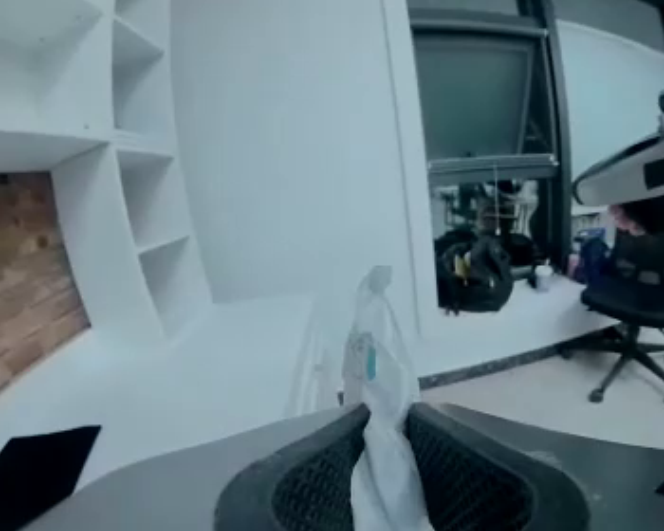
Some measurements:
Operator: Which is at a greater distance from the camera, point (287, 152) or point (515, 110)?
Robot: point (515, 110)
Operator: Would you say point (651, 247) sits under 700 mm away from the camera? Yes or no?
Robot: no
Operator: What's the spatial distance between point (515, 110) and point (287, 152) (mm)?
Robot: 1402 mm
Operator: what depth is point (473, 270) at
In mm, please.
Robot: 1267 mm
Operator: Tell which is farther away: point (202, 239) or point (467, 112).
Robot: point (467, 112)
